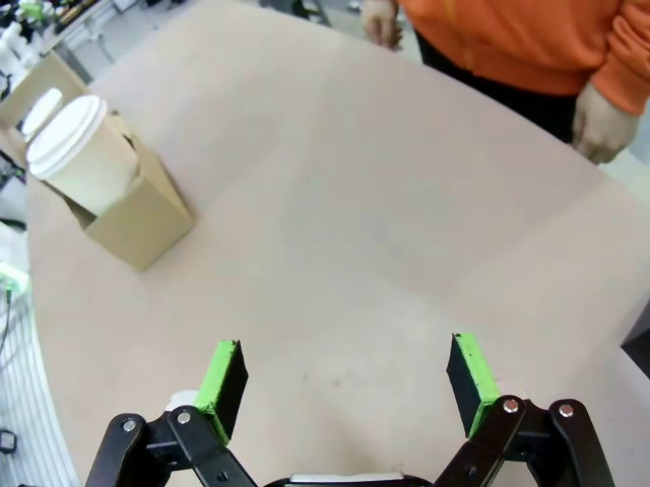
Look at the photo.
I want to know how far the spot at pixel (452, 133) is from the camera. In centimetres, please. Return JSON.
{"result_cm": 34}
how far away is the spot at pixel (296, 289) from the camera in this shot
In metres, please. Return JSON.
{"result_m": 0.31}
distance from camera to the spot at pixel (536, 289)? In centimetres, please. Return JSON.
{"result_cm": 25}
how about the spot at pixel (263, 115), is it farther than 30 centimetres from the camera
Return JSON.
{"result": true}
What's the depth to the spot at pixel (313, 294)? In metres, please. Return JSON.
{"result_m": 0.30}
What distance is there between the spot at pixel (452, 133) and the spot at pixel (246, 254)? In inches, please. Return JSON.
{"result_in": 9}
